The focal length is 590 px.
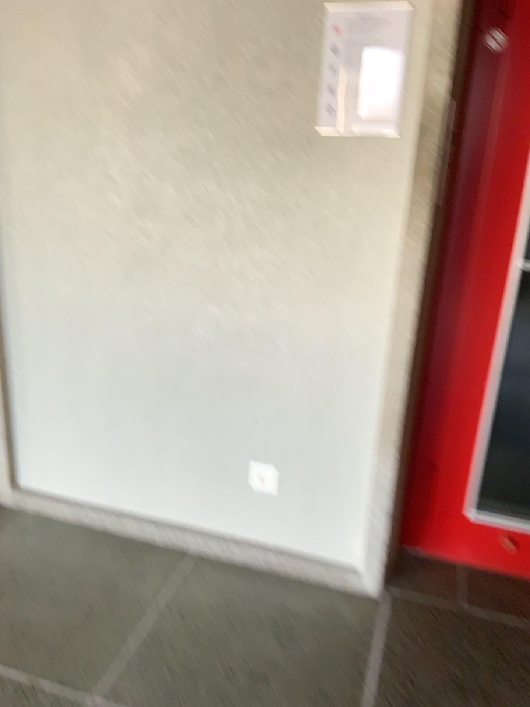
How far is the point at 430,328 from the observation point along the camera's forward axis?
189 cm

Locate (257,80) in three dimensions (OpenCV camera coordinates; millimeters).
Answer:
(-26, -737, 1611)

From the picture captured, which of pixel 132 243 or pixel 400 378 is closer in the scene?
pixel 400 378

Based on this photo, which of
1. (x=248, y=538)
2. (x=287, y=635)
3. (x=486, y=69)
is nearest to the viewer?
(x=486, y=69)

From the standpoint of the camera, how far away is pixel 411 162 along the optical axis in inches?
60.7

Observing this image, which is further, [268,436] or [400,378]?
[268,436]

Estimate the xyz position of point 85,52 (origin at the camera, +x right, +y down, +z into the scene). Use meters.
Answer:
(-0.53, -0.88, 1.74)

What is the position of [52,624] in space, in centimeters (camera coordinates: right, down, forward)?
(-64, 81, 177)

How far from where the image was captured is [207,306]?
1.85 m

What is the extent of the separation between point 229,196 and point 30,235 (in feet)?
2.39

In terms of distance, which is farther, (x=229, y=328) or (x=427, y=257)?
(x=229, y=328)

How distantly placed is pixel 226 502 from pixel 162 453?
0.92ft

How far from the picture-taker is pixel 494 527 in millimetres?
2031

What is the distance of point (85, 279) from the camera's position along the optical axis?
1.96 meters

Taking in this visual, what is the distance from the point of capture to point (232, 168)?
170 centimetres

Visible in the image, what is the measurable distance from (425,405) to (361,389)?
330 millimetres

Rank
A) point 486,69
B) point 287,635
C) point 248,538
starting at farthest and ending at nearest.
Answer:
point 248,538 → point 287,635 → point 486,69

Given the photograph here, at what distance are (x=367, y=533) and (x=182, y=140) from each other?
1335 millimetres

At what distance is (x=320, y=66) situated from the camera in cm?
155

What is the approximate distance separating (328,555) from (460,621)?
45cm

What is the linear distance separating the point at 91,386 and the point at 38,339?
25 centimetres

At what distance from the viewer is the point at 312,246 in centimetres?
170

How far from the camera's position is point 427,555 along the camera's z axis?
214 cm
